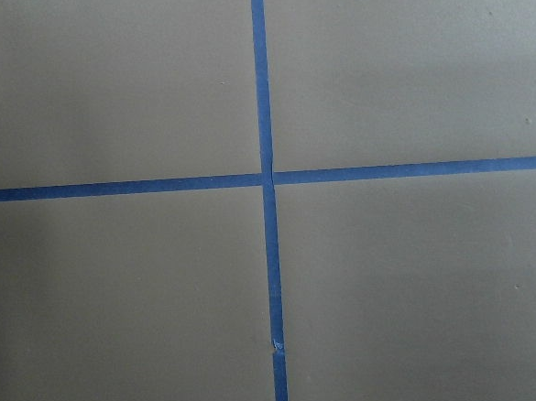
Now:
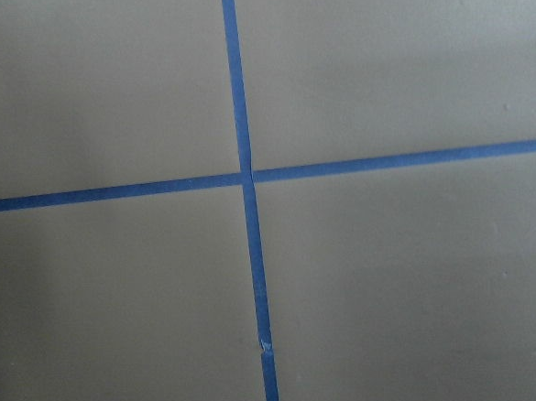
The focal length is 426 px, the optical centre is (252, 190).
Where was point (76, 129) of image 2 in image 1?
[99, 122]
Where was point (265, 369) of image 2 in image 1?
[275, 368]
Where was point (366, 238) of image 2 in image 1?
[383, 244]
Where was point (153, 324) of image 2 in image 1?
[167, 319]
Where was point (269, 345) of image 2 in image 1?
[281, 345]
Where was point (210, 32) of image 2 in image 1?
[237, 31]
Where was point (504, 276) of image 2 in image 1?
[516, 288]
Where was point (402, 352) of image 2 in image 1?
[411, 358]
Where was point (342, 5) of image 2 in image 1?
[371, 11]
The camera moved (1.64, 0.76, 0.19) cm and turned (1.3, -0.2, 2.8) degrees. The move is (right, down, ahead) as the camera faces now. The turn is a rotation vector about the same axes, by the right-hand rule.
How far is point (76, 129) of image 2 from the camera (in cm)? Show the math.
Match in image 1: (99, 122)
Lens distortion: small
With the camera's turn undone = (99, 122) rotated by (-1.3, 0.2, -2.8) degrees = (98, 139)
Shift in x = 98 − 76 = 22 px
Pixels from centre = 98 − 252 = -154 px
Depth = (focal length × move right − pixels from centre × move ahead) ÷ shift = (426 × 1.64 − (-154) × 0.19) ÷ 22 = (698.64 − (-29.26)) ÷ 22 = 727.9 ÷ 22 = 33.1 cm
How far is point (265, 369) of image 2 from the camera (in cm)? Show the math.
Match in image 1: (275, 368)
Lens distortion: small
With the camera's turn undone = (275, 368) rotated by (-1.3, 0.2, -2.8) degrees = (286, 378)
Shift in x = 286 − 265 = 21 px
Pixels from centre = 286 − 252 = 34 px
Depth = (focal length × move right − pixels from centre × move ahead) ÷ shift = (426 × 1.64 − 34 × 0.19) ÷ 21 = (698.64 − 6.46) ÷ 21 = 692.18 ÷ 21 = 33.0 cm
